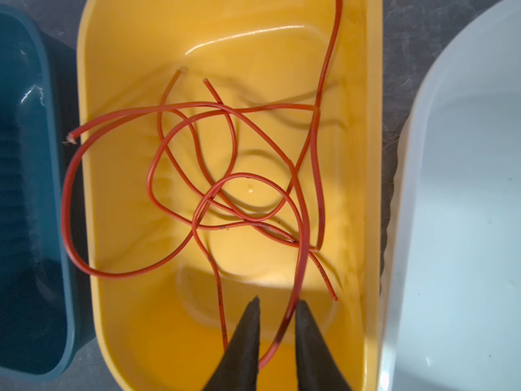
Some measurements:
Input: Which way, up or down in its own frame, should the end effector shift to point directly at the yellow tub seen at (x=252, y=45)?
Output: up
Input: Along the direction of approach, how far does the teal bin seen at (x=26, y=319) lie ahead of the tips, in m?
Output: 0.076 meters
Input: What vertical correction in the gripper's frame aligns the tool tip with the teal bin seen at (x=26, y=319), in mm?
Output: 113 millimeters down
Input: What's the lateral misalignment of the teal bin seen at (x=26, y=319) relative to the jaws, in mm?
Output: 239 millimeters left
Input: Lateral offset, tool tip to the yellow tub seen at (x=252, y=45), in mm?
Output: 16 millimeters left
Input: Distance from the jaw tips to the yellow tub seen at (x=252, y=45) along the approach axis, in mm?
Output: 126 millimeters
